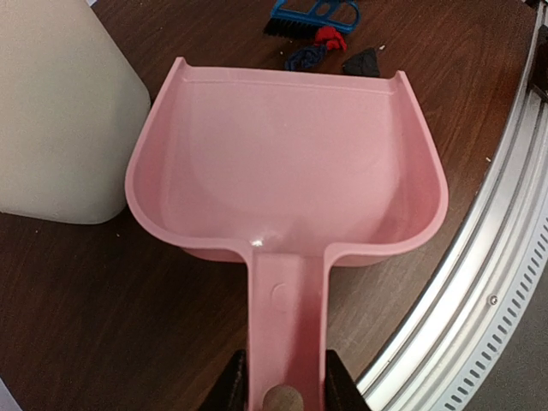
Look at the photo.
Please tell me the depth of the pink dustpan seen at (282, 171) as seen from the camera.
5.5 inches

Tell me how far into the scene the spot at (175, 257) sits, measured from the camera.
10.8 inches

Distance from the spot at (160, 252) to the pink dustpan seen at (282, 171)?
7.6 inches

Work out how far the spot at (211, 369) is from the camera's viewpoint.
9.9 inches

